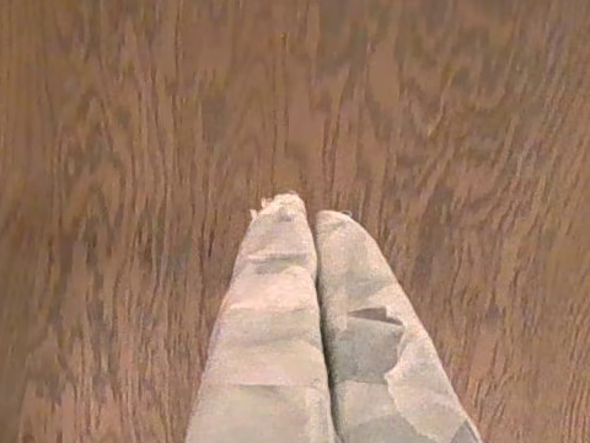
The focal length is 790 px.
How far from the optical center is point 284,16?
2.085 ft

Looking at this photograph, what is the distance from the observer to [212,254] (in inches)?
23.80

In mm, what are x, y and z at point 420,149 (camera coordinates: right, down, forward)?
(98, -55, 631)

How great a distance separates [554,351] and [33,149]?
43.1 centimetres

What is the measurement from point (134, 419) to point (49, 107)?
248 millimetres

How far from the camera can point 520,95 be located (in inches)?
25.36

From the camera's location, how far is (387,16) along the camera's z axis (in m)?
0.643

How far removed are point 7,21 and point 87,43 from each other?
0.214 ft

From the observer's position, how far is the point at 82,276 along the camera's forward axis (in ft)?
1.948

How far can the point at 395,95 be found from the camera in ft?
2.082

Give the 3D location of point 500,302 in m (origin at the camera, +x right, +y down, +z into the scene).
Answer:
(0.159, 0.063, 0.621)

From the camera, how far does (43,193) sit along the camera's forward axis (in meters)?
0.600

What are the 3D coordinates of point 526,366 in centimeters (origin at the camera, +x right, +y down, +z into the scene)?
(17.8, 11.2, 61.7)

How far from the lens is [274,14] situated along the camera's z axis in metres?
0.635

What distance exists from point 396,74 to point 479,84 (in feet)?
0.218

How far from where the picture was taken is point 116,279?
23.46 inches

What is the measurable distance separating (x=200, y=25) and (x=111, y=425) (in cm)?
31.7

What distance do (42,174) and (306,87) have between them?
216 mm
